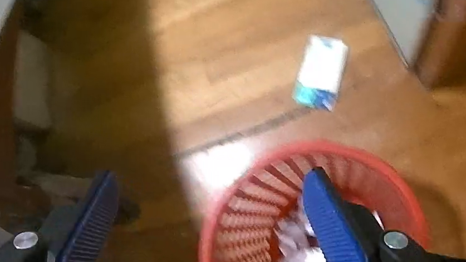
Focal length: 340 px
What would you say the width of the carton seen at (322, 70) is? 9.3 centimetres.
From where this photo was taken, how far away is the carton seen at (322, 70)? 69.7 centimetres.
